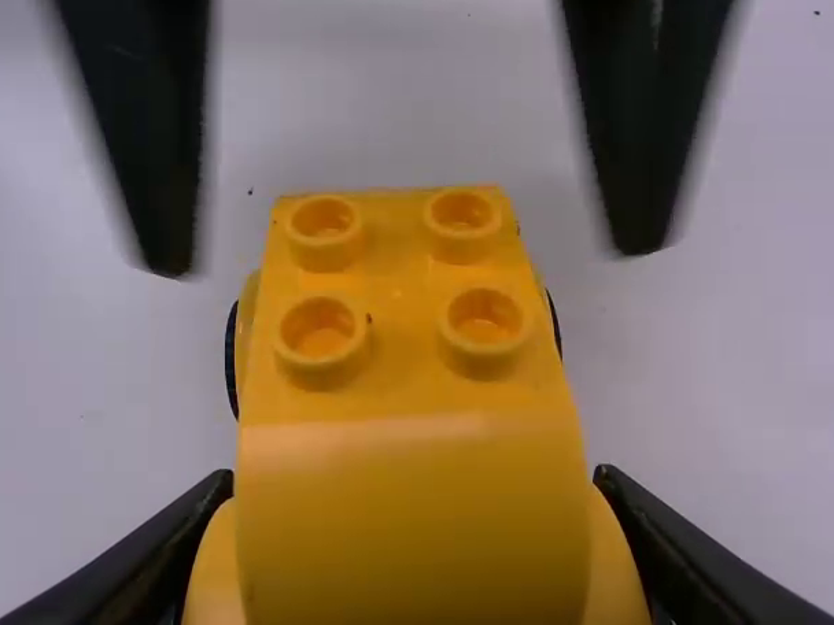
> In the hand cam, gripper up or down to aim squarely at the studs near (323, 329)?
Up
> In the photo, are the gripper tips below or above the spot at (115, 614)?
Above
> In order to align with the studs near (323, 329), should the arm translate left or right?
Left
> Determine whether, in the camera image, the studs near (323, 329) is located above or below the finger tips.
Above
